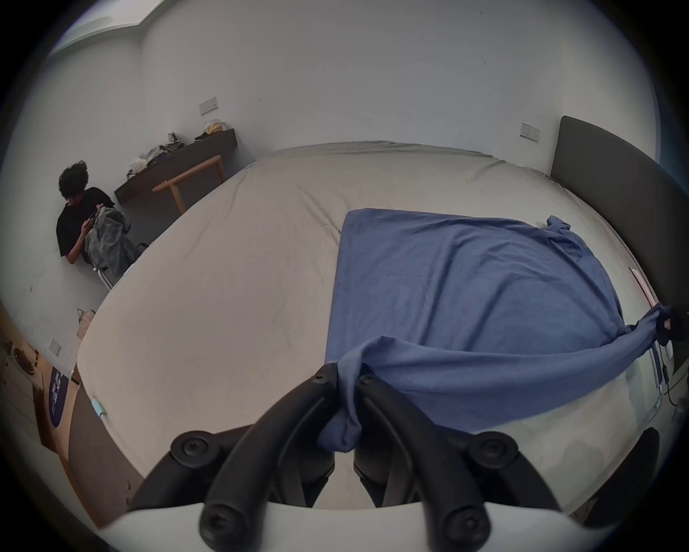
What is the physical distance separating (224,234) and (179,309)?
21.6cm

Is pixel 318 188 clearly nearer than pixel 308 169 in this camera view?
Yes

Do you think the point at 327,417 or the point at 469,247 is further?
the point at 469,247

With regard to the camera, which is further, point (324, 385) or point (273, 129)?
point (273, 129)

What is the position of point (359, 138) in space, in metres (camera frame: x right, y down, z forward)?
(0.089, -0.842, 1.062)

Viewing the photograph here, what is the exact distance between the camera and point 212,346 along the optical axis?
229mm

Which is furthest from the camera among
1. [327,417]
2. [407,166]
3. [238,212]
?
[407,166]

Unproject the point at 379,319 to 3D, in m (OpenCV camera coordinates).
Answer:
(0.043, 0.052, 0.245)

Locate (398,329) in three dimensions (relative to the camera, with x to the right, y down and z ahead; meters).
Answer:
(0.064, 0.062, 0.233)

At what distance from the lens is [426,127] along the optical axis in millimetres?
931

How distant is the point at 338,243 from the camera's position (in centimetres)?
35.7

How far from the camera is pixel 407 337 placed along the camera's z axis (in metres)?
0.223

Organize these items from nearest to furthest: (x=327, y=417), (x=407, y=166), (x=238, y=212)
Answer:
(x=327, y=417) < (x=238, y=212) < (x=407, y=166)

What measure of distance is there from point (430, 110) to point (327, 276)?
1223mm

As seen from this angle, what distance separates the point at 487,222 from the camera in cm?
37.1

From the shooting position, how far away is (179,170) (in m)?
0.745

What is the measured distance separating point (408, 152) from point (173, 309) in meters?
1.068

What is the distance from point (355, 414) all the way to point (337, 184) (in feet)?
1.914

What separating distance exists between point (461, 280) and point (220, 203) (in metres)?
0.716

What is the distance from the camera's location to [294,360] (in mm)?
216

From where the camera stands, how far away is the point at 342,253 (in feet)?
1.103

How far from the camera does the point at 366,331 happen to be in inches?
9.23

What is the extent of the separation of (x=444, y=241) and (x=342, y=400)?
0.336 meters
